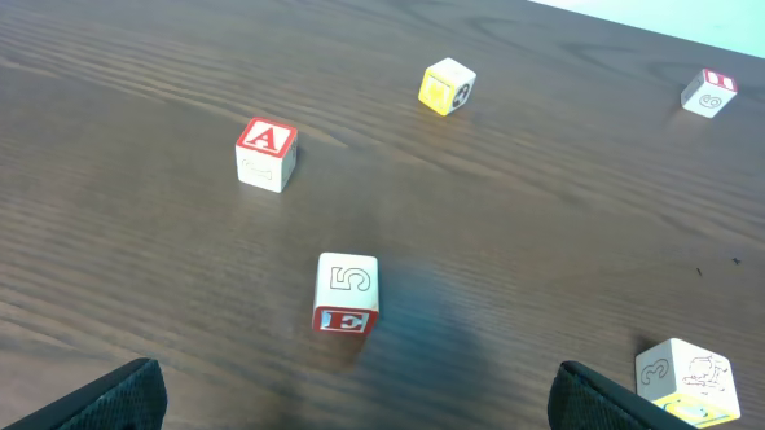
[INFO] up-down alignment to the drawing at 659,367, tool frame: 3.3in down
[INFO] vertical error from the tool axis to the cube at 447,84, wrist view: 1.3in up
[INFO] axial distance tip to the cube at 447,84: 10.8in
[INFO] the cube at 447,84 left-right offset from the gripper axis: 2.8in to the right
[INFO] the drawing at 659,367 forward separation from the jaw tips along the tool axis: 3.7in
